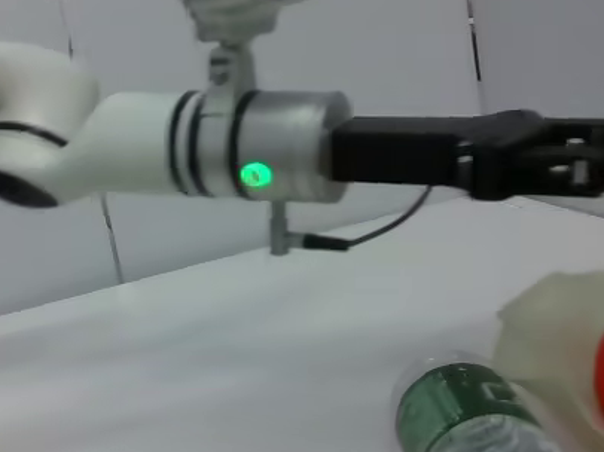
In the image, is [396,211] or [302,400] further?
[396,211]

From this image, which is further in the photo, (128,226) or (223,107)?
(128,226)

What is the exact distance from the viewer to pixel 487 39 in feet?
3.066

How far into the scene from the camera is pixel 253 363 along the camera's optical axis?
2.071 feet

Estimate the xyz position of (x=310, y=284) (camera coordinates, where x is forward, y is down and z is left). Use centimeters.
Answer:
(77.1, 5.0, -0.7)

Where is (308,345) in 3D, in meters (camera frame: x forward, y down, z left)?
(0.644, 0.085, -0.005)

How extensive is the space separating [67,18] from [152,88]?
0.102 m

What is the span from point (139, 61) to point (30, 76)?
1.072 ft

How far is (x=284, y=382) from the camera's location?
0.590 m

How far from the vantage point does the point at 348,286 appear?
75.5cm

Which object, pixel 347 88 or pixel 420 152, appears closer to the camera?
pixel 420 152

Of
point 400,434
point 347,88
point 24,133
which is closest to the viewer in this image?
point 400,434

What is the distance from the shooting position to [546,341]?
49.2cm

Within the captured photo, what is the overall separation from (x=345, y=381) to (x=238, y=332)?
5.46 inches

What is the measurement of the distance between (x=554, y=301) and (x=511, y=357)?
0.072 metres

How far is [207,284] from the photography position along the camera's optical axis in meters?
0.820

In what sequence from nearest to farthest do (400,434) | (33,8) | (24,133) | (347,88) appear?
(400,434) < (24,133) < (33,8) < (347,88)

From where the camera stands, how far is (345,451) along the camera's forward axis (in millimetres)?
495

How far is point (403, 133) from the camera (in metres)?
0.459

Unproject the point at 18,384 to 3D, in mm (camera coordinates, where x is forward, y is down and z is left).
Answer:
(664, 118, 210)

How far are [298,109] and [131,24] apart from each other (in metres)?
0.423

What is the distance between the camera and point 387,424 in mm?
516

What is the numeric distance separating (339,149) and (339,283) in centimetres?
30.6
